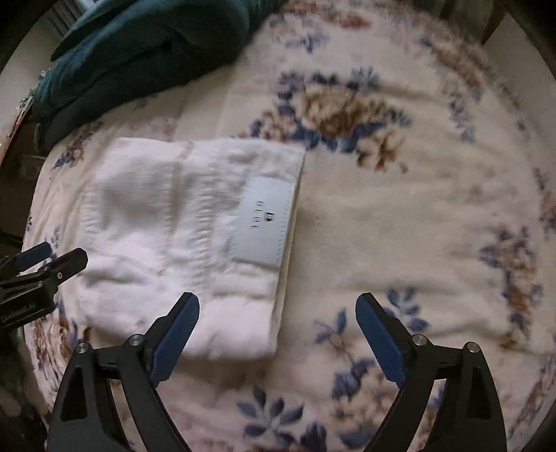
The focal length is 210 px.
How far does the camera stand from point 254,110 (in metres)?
0.234

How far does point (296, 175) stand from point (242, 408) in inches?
8.90

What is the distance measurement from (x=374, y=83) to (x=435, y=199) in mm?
185

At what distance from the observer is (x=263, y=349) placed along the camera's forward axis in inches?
5.55

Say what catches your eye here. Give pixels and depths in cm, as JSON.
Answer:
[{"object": "grey waistband label", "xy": [265, 223], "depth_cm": 15.8}, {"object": "floral blanket", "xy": [417, 209], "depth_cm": 18.7}, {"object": "pants", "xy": [173, 226], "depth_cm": 17.8}]

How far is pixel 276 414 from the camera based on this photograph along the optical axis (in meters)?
0.154

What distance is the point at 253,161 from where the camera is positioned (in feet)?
0.551

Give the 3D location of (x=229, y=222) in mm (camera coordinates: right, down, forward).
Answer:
(-38, -9, 167)

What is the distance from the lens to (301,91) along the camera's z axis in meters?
0.234

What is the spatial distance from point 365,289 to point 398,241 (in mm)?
57

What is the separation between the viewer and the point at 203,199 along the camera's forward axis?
0.171 meters

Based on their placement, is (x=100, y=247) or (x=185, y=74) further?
(x=185, y=74)

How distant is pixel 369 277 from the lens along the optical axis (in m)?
0.179

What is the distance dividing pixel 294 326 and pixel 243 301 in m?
0.055

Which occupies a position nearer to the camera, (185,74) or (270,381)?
(270,381)

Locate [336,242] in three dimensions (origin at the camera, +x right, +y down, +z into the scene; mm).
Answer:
(55, 8, 190)

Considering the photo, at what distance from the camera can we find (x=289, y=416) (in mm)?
153
